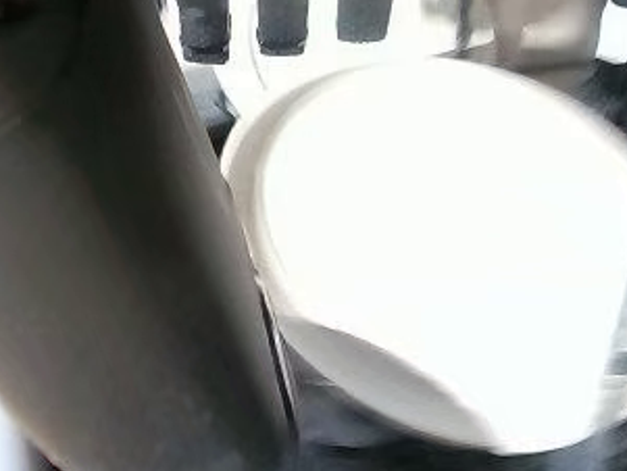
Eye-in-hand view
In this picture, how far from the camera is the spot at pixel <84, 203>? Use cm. That's 6.3 centimetres.
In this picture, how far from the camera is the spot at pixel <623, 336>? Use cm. That's 26.5 centimetres.
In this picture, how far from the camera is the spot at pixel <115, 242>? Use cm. That's 6.6 centimetres.
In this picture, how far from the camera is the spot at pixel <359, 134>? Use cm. That's 30.7 centimetres.
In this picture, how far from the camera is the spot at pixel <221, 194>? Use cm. That's 7.7 centimetres.
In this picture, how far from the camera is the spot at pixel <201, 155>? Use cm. That's 7.3 centimetres.
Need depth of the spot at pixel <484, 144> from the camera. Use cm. Around 30.8 centimetres.
